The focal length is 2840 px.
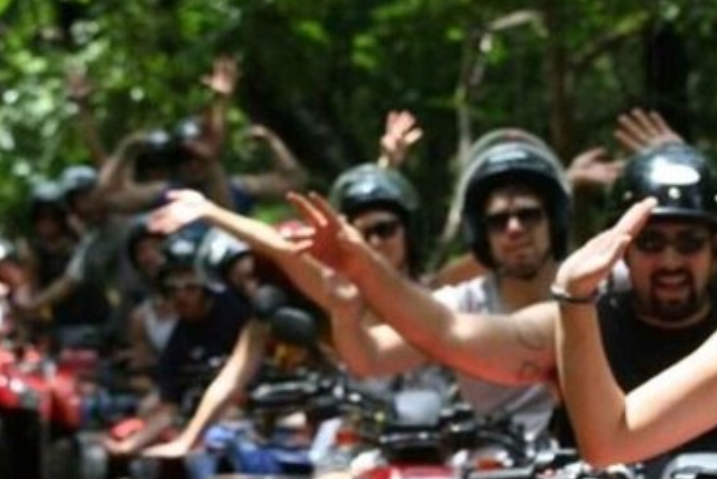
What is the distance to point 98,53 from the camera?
18.6 meters

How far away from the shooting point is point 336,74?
20015 mm

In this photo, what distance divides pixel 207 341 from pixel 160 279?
0.93 m

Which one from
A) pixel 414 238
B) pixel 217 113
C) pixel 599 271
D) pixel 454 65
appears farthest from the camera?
pixel 454 65

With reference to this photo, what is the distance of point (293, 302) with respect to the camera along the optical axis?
1240cm

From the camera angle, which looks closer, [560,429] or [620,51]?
[560,429]

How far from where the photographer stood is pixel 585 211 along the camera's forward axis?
15.0 metres

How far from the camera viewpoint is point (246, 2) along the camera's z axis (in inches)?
686

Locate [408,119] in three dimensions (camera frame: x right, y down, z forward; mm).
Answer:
(183, -442, 10459)

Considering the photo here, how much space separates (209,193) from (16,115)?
213 inches

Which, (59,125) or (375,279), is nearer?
(375,279)

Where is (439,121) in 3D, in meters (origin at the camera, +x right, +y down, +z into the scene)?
(0.56, -0.81, 19.54)

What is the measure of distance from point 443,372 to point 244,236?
161 centimetres

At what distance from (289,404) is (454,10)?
21.3 ft

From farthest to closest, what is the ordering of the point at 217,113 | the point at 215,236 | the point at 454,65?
1. the point at 454,65
2. the point at 217,113
3. the point at 215,236

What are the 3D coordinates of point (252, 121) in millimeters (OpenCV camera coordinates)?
(-760, -845, 20384)

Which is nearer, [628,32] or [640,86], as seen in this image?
[628,32]

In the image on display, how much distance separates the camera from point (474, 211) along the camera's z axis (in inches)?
343

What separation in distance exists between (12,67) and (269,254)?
1283 centimetres

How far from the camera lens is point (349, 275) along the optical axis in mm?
7241

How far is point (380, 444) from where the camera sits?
920 centimetres

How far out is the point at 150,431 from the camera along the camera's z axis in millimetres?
13530

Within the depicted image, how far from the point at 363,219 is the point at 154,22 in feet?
25.5
